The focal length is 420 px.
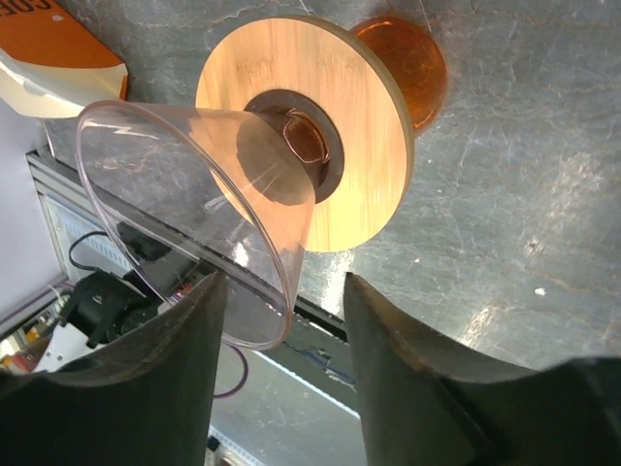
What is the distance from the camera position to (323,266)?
1.457ft

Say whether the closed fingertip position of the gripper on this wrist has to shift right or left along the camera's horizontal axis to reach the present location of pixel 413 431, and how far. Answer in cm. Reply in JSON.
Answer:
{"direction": "right", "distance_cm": 2.7}

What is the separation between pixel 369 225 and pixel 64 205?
0.634 metres

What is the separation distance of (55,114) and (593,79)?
1.501 ft

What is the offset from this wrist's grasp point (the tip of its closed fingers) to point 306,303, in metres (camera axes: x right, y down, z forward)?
(0.004, 0.065, 0.346)

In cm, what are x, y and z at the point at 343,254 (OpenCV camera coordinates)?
(3.3, 2.2, 42.2)

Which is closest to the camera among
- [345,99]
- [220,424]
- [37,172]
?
[345,99]

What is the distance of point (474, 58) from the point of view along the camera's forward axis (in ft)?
0.905

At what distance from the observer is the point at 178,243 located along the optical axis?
0.200 metres

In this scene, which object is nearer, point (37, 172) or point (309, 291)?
point (309, 291)

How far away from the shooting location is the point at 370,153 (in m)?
0.187

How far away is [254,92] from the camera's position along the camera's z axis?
20.0 centimetres

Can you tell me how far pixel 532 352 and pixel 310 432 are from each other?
1.283 ft

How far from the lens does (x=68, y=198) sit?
2.130 ft

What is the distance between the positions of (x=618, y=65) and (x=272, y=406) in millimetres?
608

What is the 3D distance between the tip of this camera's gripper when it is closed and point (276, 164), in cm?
4.9

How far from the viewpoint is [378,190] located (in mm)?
194

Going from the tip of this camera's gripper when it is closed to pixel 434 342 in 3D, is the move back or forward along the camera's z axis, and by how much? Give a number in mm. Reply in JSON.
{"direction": "back", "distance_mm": 62}

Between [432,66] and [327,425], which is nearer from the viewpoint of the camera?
[432,66]

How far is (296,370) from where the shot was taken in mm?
568

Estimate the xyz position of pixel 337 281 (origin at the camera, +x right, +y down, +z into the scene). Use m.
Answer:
(0.028, 0.051, 0.445)

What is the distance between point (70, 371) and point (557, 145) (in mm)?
303

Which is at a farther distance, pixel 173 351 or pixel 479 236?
pixel 479 236

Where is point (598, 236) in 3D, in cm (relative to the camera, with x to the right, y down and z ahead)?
(19.8, 0.2, 29.6)

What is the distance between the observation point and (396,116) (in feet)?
0.564

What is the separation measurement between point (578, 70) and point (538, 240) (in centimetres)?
12.1

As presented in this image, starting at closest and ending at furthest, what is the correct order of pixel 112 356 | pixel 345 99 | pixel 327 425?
pixel 112 356 < pixel 345 99 < pixel 327 425
